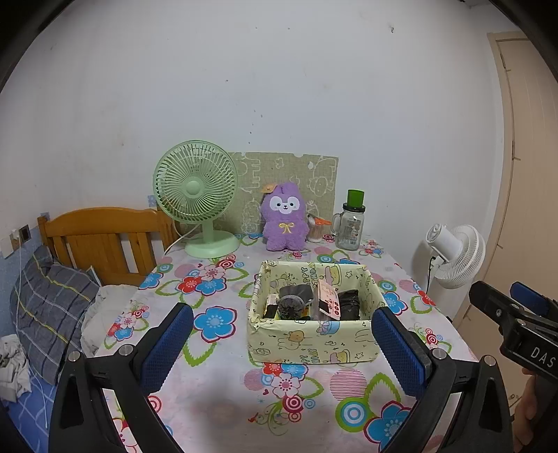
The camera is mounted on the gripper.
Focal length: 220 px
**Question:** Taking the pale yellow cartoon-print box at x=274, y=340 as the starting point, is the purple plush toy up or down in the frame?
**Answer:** Up

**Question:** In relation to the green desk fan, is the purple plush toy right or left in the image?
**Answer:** Right

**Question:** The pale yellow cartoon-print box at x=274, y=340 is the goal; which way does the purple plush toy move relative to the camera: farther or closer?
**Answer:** Closer

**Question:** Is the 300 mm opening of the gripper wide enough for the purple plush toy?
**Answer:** Yes

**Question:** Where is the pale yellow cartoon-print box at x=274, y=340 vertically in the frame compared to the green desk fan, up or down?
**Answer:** Down

